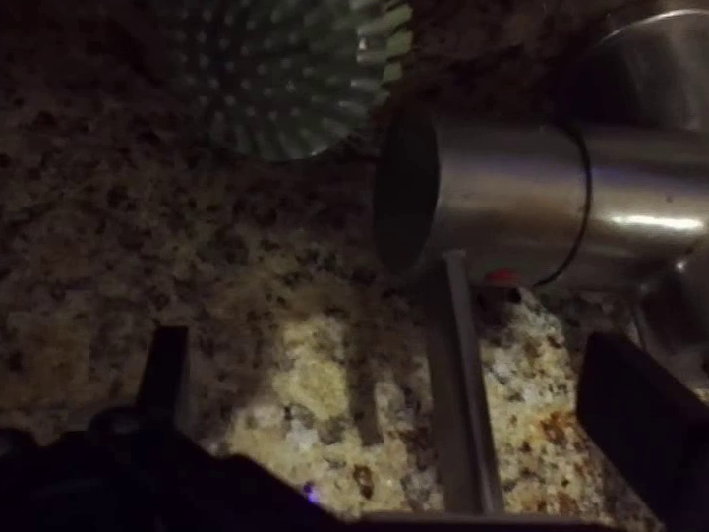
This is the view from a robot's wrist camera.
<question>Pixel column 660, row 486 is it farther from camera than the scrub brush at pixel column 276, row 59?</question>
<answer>no</answer>
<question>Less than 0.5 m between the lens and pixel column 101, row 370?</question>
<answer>yes</answer>
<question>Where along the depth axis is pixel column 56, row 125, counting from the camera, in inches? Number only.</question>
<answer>8.9</answer>
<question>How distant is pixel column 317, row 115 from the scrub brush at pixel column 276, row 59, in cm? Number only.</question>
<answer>1.8</answer>
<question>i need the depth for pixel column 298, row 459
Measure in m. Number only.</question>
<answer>0.204</answer>
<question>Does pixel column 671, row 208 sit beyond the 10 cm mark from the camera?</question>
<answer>yes</answer>
